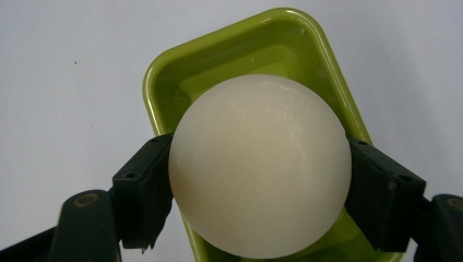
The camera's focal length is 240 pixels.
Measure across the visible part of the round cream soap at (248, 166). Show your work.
True span ≈ 5.7 cm
Opposite edges: (169, 166), (349, 166)
Apparent span = 349 − 169 = 180 px
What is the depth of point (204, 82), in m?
0.135
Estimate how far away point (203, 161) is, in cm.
7.0
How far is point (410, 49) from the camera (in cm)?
13.9
